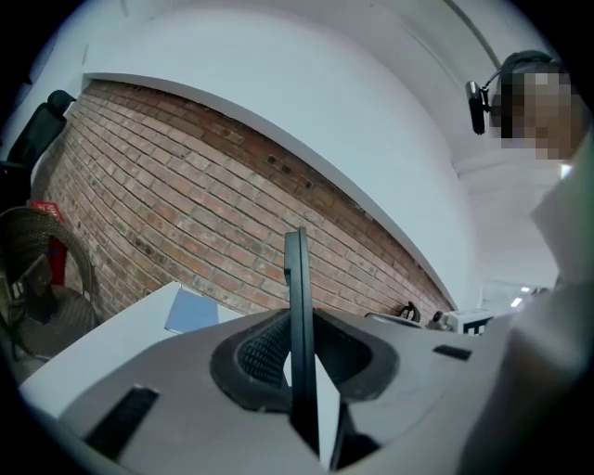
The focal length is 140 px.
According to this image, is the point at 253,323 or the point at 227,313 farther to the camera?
the point at 227,313

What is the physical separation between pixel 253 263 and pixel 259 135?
1.843ft

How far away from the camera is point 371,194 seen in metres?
0.540

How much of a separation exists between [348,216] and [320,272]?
12.04 inches

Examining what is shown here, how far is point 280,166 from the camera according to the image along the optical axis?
562 mm

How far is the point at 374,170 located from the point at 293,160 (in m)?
0.368

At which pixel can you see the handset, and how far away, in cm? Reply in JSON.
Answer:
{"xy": [297, 279], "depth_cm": 10.9}

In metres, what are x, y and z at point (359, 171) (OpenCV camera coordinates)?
(0.251, -0.283, 0.520)

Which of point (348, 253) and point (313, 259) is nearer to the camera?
point (313, 259)

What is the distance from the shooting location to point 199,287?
0.461 m

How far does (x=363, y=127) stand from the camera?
21.01 inches

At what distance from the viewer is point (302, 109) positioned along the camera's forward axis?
0.439 meters

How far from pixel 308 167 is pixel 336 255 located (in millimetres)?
434

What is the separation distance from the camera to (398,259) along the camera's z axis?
79.0cm

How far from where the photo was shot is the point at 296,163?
0.582 m

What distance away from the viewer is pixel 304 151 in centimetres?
48.5

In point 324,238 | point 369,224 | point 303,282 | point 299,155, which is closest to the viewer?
point 303,282

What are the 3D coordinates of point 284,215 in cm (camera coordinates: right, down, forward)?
(-6.2, -9.7, 57.1)
